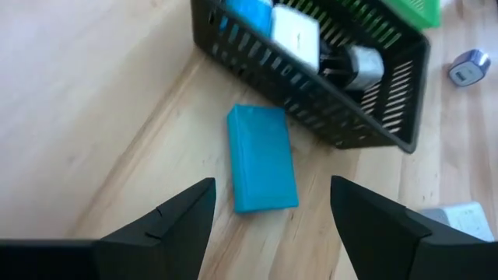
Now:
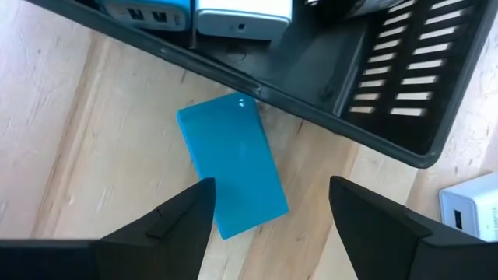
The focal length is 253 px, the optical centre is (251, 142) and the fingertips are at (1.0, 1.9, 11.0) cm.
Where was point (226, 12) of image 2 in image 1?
[286, 48]
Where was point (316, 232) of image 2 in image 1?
[334, 230]
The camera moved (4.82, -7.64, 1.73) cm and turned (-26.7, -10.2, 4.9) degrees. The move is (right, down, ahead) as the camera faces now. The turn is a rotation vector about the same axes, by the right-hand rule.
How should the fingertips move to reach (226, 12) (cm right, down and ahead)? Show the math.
Match in image 1: (286, 48)
Lens distortion: small
Without the rotation = (286, 48) rotated by (26.7, 10.2, -4.9) degrees = (340, -148)
Parallax in y = -148 - 12 = -160 px
Pixels from centre = -148 - 142 = -290 px
Depth = (focal length * move down - pixels from centre * move ahead) / parallax = (253 * (-7.64) - (-290) * 1.73) / (-160) = (-1932.92 - (-501.7)) / (-160) = -1431.22 / (-160) = 8.9 cm
Right of the camera = (x - centre x) * depth / focal length = (226 - 251) * 8.9 / 253 = -0.9 cm
Down from the camera = (y - centre y) * depth / focal length = (12 - 142) * 8.9 / 253 = -4.6 cm
Offset = (right, down, depth) - fingertips = (-0.9, -4.6, 8.9) - (1.0, 1.9, 11.0) = (-1.9, -6.5, -2.1) cm
Between the fingers? no
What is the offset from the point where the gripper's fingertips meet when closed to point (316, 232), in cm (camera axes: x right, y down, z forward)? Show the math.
Match in image 1: (334, 230)
Lens distortion: small
Without the rotation = (334, 230) rotated by (26.7, 10.2, -4.9) degrees = (386, 101)
Parallax in y = 101 - 232 = -131 px
Pixels from centre = 101 - 142 = -41 px
Depth = (focal length * move down - pixels from centre * move ahead) / parallax = (253 * (-7.64) - (-41) * 1.73) / (-131) = (-1932.92 - (-70.93)) / (-131) = -1861.99 / (-131) = 14.2 cm
Right of the camera = (x - centre x) * depth / focal length = (316 - 251) * 14.2 / 253 = 3.6 cm
Down from the camera = (y - centre y) * depth / focal length = (232 - 142) * 14.2 / 253 = 5.1 cm
Offset = (right, down, depth) - fingertips = (3.6, 5.1, 14.2) - (1.0, 1.9, 11.0) = (2.6, 3.2, 3.2) cm
Between the fingers? no
